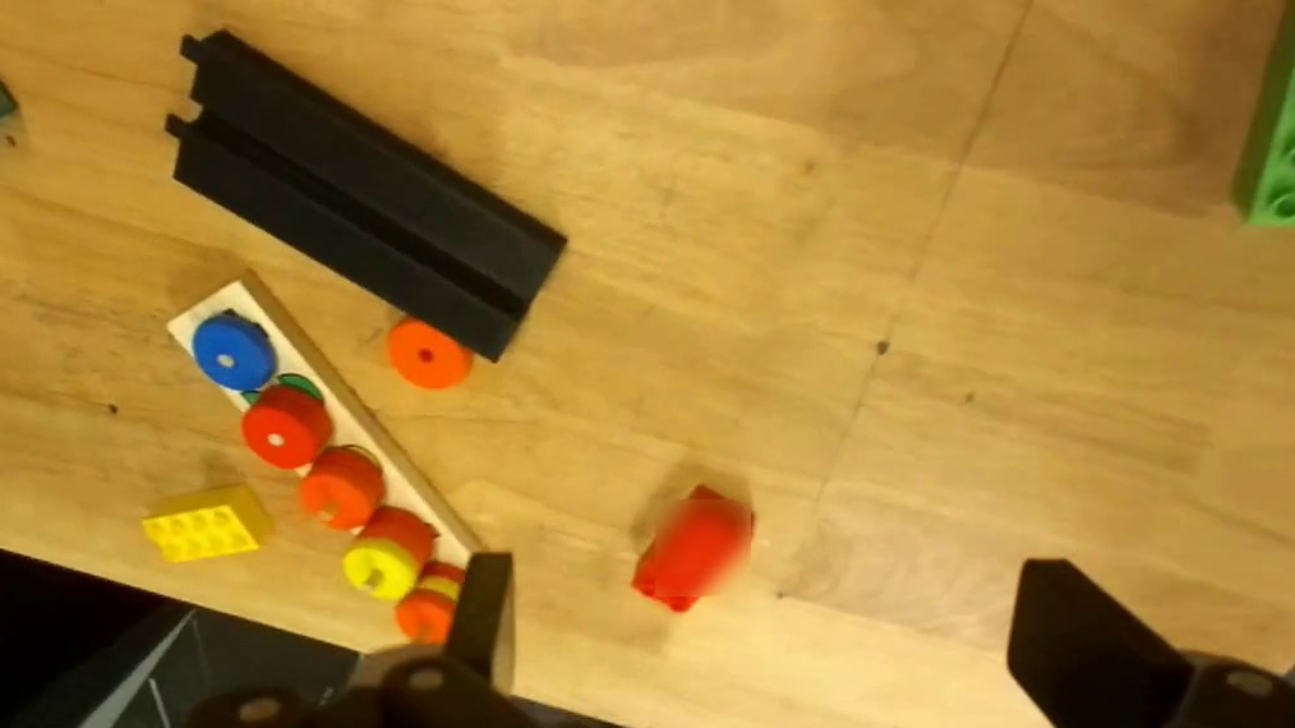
- Give an estimate of the overall length of the yellow brick near (208,523). Measure in inches. Return JSON.
- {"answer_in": 2.7}
- Check whether the red brick near (696,548) measures more than 2.9 inches from side to side. Return JSON.
- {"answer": false}
- how wide is the yellow brick near (208,523), more than 0.8 inches? Return JSON.
- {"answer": true}
- Okay, the black grooved block versus the wooden board: which one's closer to the camera? Return JSON.
- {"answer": "black grooved block"}
- Quick question, how long is the black grooved block (inches)? Return JSON.
- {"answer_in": 5.9}
